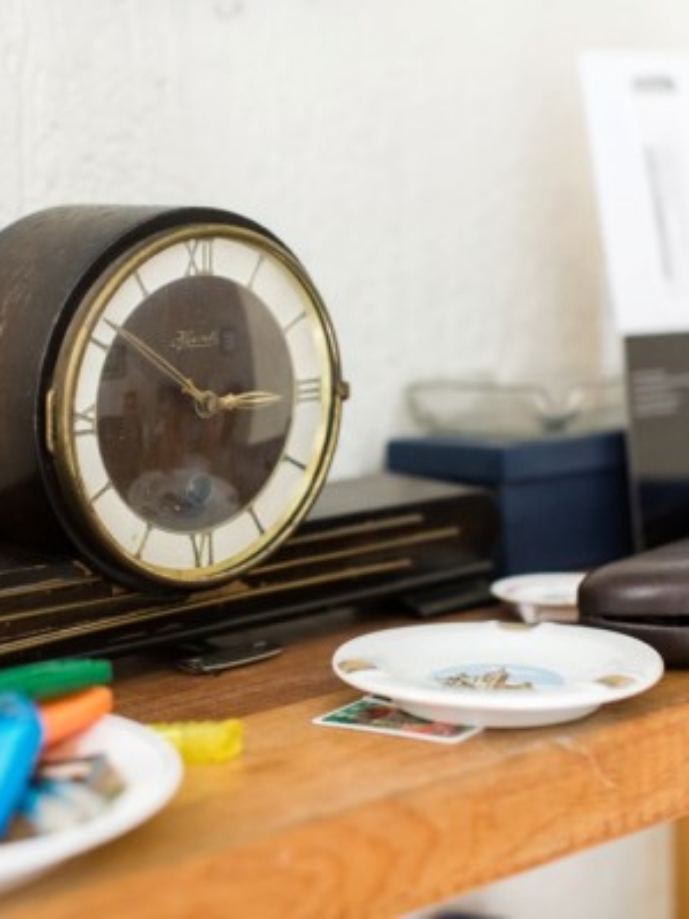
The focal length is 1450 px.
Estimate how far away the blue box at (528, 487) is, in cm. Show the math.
Edges: (386, 468), (626, 459)
True size: about 21.1 cm
Size in pixels = sqrt((626 - 386)^2 + (468 - 459)^2) = 240 px
Depth = focal length * true size / size in pixels = 1450 * 21.1 / 240 = 127.5 cm
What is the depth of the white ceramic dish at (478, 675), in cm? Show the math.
Edges: (332, 670), (665, 670)
True size: about 20.9 cm
Size in pixels = 665 - 332 = 333 px
Depth = focal length * true size / size in pixels = 1450 * 20.9 / 333 = 91.0 cm
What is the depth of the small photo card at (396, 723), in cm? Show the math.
Edges: (328, 711), (479, 733)
True size: about 9.0 cm
Size in pixels = sqrt((479 - 328)^2 + (733 - 711)^2) = 153 px
Depth = focal length * true size / size in pixels = 1450 * 9.0 / 153 = 85.3 cm
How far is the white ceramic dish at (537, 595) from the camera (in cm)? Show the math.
Edges: (489, 589), (580, 586)
True size: about 6.9 cm
Size in pixels = sqrt((580 - 489)^2 + (589 - 586)^2) = 91 px
Depth = focal length * true size / size in pixels = 1450 * 6.9 / 91 = 109.9 cm
